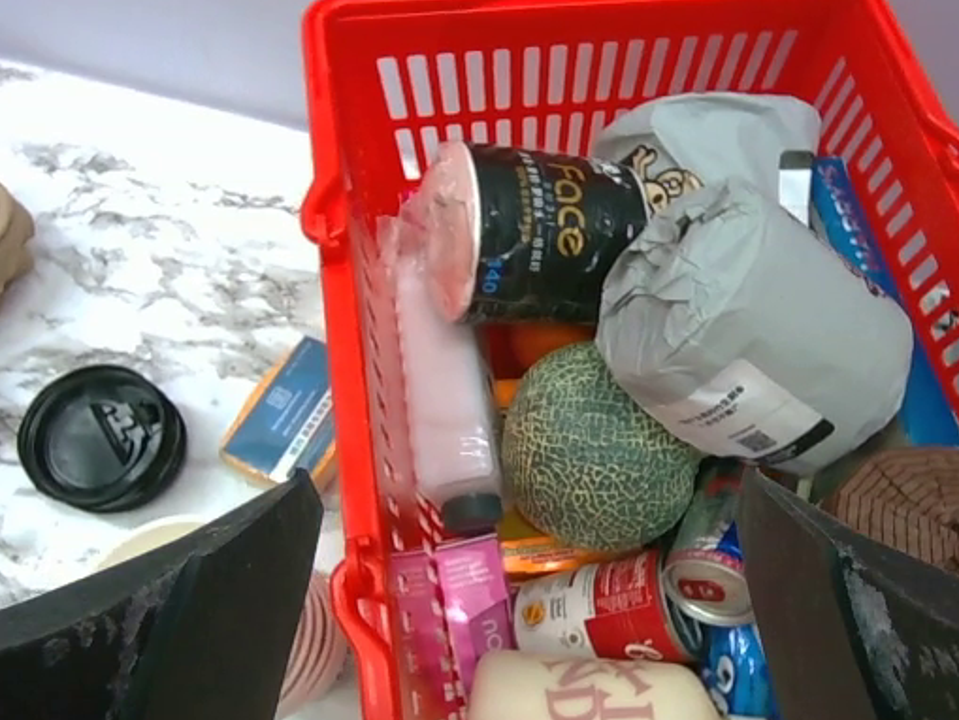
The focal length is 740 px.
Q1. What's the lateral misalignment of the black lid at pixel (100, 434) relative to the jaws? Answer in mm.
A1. 291 millimeters left

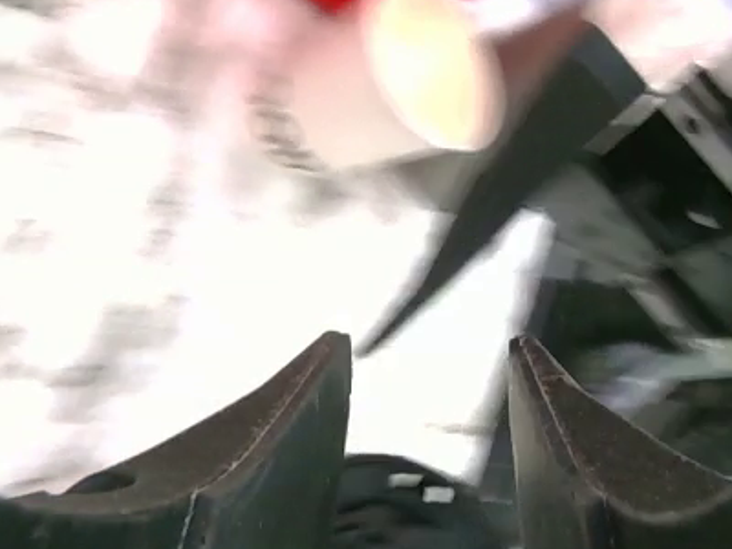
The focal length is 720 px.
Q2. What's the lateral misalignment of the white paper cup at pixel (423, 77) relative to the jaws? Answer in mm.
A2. 13 millimeters left

